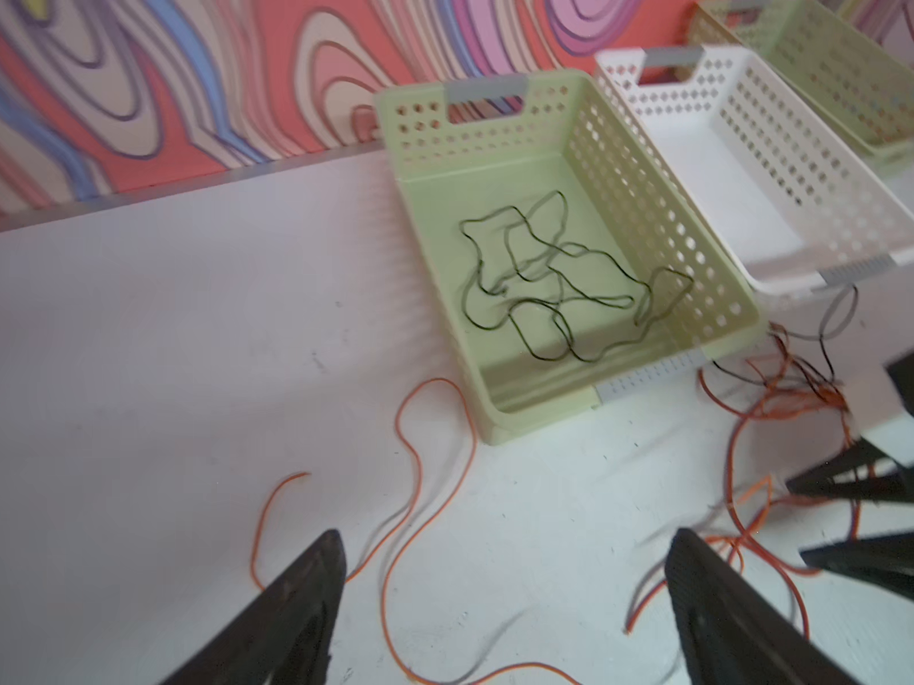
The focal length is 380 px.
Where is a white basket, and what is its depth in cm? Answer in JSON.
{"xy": [810, 224], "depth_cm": 41.8}
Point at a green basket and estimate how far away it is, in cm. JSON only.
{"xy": [475, 167], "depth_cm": 40.9}
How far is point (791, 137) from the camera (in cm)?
41.9
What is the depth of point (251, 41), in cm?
33.0
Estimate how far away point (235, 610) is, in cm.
22.2
